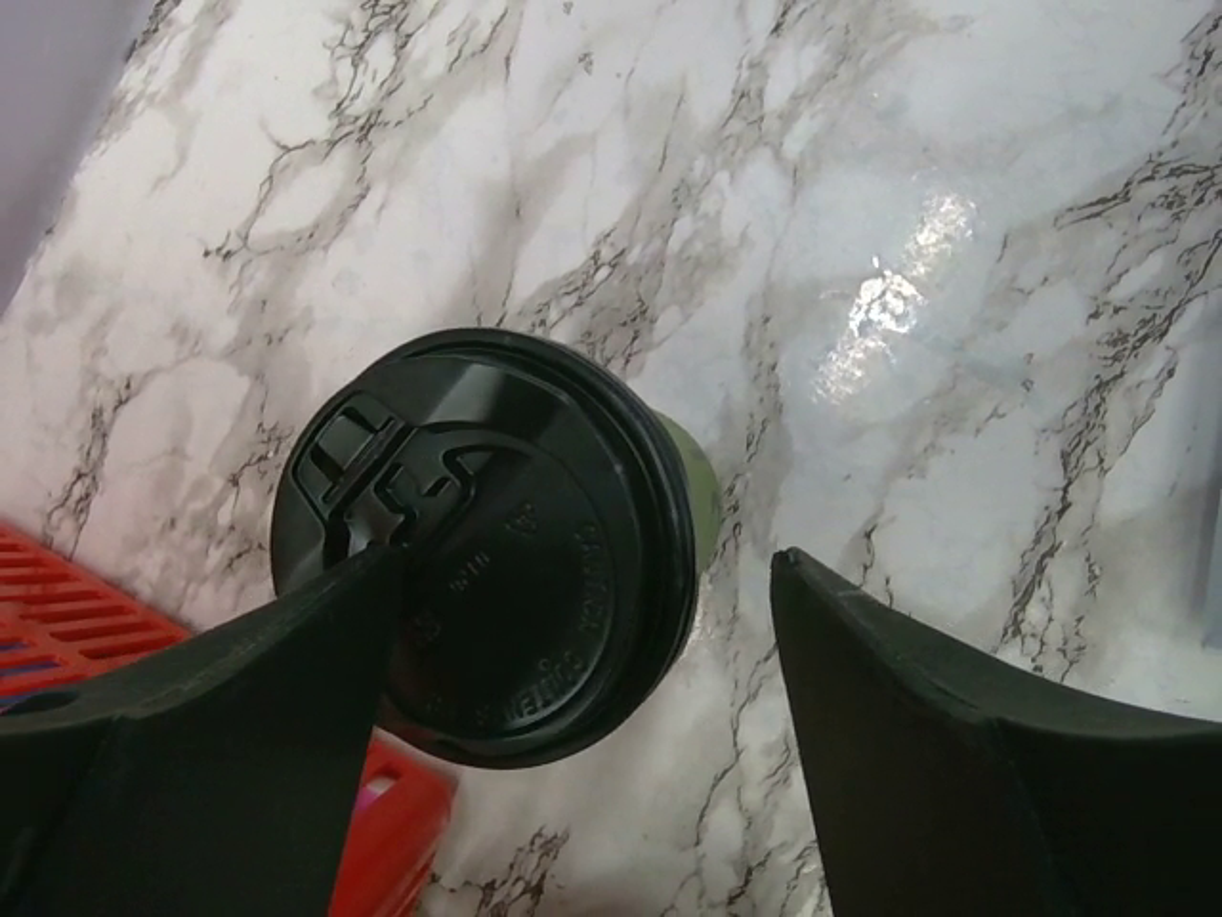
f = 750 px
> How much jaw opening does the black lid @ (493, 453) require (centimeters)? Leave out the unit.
8.4
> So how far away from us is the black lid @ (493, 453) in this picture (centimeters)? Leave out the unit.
13.9
